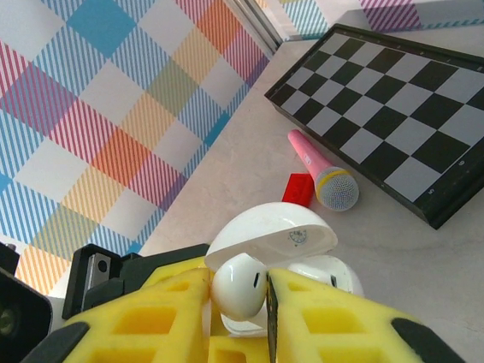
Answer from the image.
Versus the earbud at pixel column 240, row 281, is the small red block at pixel column 299, row 191 closer or farther in camera depth?
farther
is the earbud narrow enough for a gripper opening of 3.5 cm? (yes/no)
yes
The earbud stays put; if you carried the pink toy microphone there, would you move it right or left across the image?
left
would the pink toy microphone travel farther from the camera or closer to it on its way to the earbud?
closer
